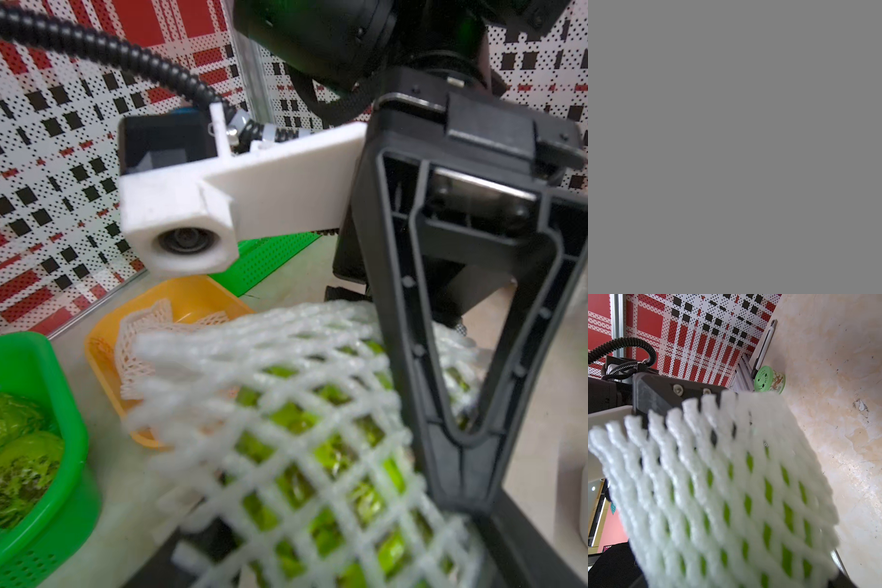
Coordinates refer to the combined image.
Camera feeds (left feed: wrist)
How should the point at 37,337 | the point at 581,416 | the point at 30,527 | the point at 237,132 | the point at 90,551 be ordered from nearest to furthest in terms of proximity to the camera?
the point at 237,132
the point at 30,527
the point at 581,416
the point at 90,551
the point at 37,337

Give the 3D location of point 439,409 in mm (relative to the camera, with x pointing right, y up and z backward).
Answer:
(32, -23, -67)

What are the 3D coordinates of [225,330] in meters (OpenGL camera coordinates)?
(-0.015, -0.008, -0.080)

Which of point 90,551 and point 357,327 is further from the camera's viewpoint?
point 90,551

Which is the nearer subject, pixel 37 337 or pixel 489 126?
pixel 489 126

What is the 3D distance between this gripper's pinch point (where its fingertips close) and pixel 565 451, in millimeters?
318

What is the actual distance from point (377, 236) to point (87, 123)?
0.671m

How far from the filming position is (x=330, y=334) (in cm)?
7.6

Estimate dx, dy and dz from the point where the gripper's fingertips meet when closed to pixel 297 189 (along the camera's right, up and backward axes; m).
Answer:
(-0.015, 0.085, -0.026)

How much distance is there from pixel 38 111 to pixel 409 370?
2.203 ft

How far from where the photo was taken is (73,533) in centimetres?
32.5

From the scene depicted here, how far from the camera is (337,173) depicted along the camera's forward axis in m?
0.118

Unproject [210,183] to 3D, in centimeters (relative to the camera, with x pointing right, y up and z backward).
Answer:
(-2.5, 3.3, -11.1)

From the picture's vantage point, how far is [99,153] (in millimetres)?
624

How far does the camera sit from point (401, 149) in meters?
0.075

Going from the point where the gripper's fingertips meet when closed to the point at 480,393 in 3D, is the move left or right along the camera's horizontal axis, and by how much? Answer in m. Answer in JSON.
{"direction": "right", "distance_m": 0.027}

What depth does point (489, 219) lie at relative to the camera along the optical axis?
8.0cm

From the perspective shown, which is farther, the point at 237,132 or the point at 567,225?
the point at 237,132

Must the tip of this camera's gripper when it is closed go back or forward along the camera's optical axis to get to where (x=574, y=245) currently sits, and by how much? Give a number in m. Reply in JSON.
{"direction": "back", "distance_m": 0.021}

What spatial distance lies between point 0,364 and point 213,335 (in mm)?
477

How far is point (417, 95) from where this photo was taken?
8.3 centimetres

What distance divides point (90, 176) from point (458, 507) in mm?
708

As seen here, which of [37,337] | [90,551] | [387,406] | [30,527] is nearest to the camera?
[387,406]

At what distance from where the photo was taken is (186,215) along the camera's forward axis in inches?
4.16

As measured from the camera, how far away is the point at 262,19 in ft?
0.455

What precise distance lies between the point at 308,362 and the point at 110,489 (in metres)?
0.399
